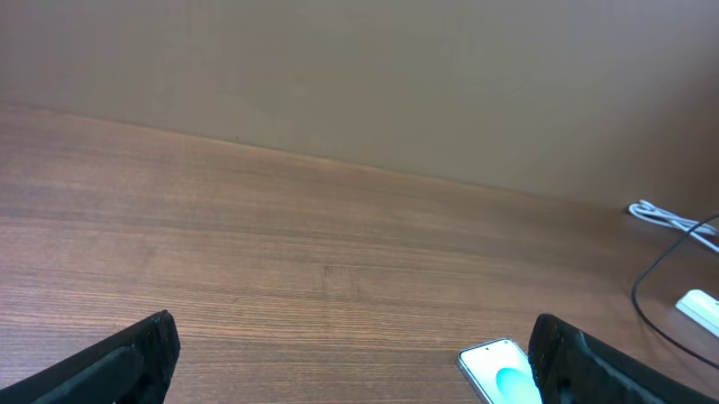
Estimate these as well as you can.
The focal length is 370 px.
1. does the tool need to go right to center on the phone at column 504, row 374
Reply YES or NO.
YES
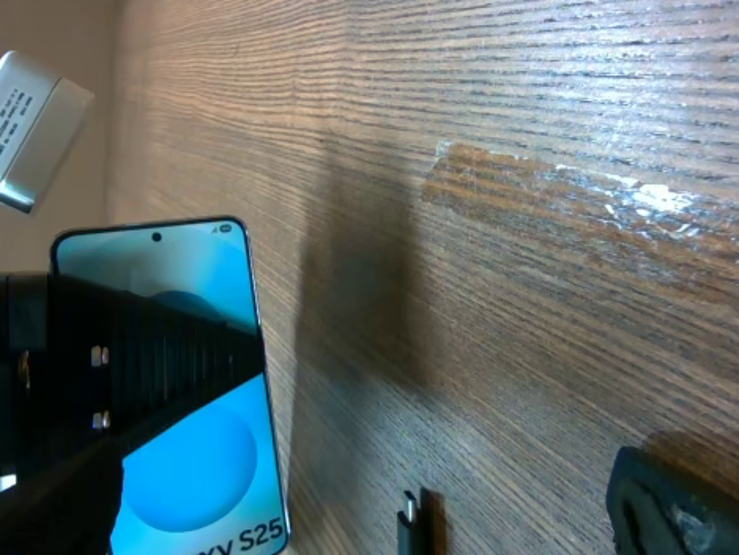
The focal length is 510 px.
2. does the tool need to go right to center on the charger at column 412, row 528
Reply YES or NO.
YES
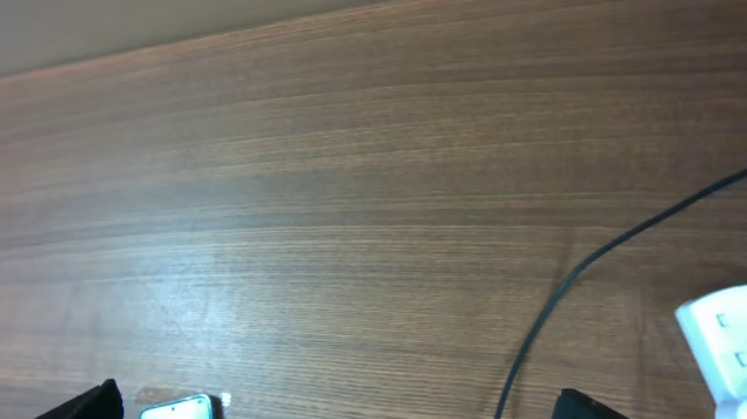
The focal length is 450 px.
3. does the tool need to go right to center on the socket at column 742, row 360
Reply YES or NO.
YES
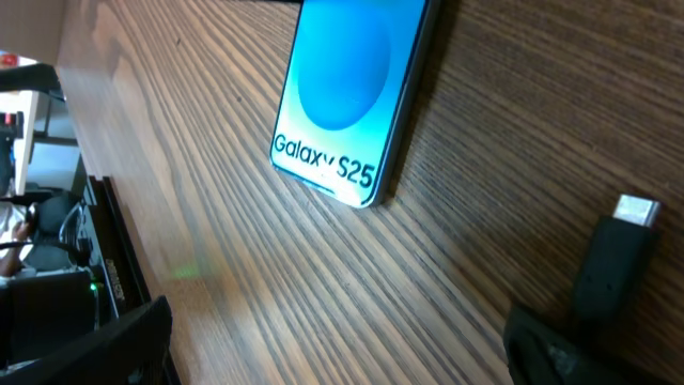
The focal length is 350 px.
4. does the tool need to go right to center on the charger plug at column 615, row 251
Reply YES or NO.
YES
